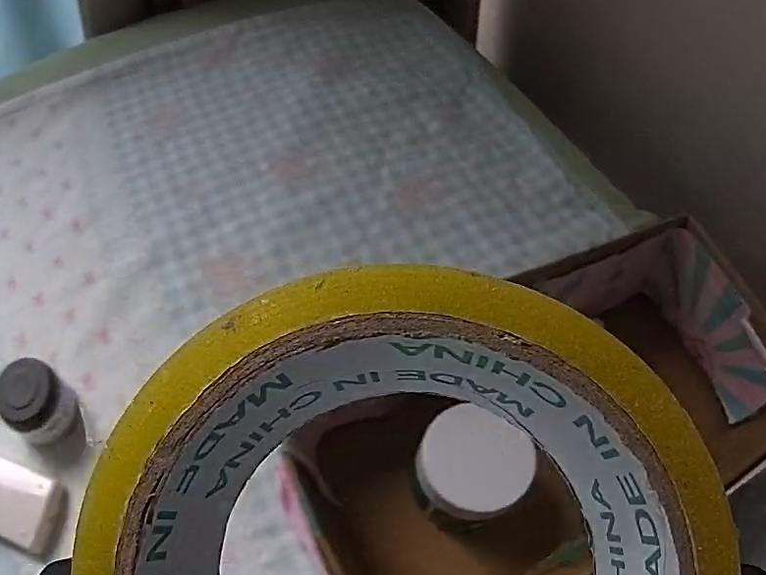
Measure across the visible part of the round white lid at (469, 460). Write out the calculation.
Real size ≈ 6.4 cm
Edges: (426, 431), (521, 496)
Apparent size = √((521 - 426)² + (496 - 431)²) = 115 px
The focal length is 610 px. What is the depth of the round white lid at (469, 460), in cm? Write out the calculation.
Depth = focal length · real size / apparent size = 610 · 6.4 / 115 = 33.9 cm
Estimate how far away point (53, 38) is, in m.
0.685
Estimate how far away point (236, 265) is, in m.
0.439
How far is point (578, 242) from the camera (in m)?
0.475
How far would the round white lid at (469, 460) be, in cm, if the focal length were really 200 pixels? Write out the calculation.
Depth = focal length · real size / apparent size = 200 · 6.4 / 115 = 11.1 cm
